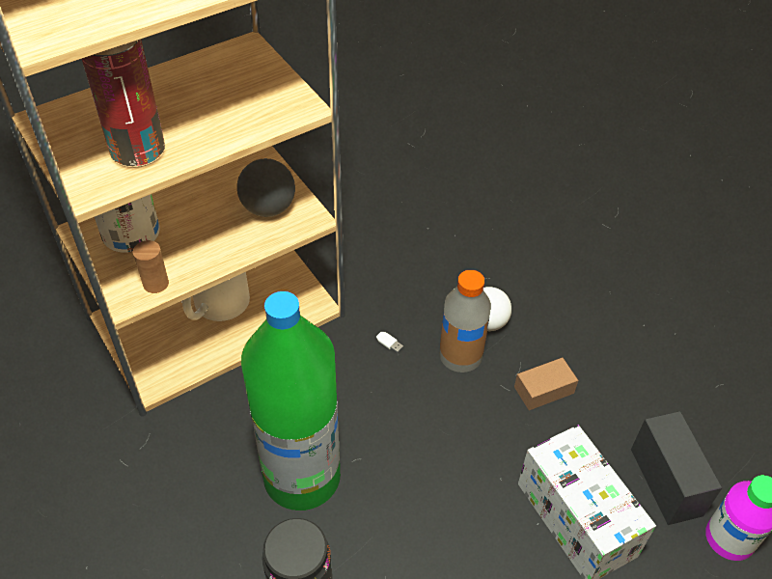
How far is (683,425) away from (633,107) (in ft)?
2.128

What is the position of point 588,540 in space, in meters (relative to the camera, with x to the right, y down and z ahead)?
(0.204, 0.253, 0.890)

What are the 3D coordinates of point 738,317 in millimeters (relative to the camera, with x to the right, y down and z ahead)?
(466, 38, 1166)

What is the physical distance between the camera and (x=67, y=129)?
0.877 metres

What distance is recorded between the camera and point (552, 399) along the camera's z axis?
3.520ft

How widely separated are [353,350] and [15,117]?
47.7 centimetres

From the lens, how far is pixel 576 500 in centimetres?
90.7

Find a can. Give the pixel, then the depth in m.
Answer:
[125,104], 0.783 m

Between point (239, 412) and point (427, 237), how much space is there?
0.373 m

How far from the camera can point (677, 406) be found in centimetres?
107.6

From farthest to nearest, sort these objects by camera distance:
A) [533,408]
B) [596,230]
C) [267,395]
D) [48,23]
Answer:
[596,230]
[533,408]
[267,395]
[48,23]

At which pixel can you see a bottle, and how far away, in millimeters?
(465,323), 1027 millimeters

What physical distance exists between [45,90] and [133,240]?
0.613 meters

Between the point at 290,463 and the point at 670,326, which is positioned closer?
the point at 290,463

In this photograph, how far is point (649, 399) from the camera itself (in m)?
1.082

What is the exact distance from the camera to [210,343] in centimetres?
111.4

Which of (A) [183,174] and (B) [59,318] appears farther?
(B) [59,318]

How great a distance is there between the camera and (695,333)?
1148 millimetres

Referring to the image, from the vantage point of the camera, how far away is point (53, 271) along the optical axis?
47.11 inches
